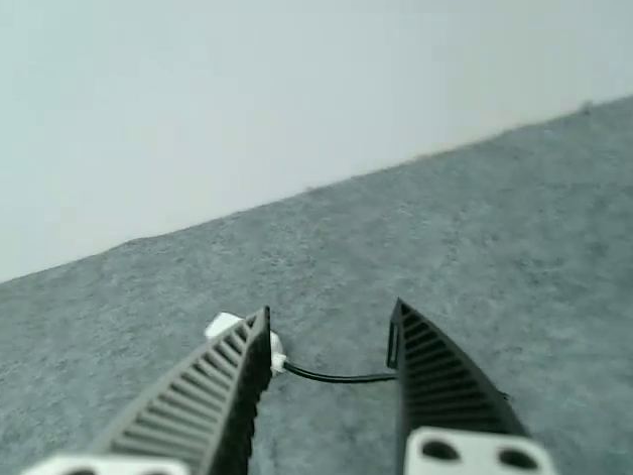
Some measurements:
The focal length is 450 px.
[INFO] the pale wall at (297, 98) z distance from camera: 0.419 meters
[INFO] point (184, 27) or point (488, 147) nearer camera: Point (184, 27)
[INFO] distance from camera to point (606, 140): 0.452 meters
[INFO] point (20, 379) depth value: 0.331 meters
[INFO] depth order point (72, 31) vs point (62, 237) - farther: Point (62, 237)
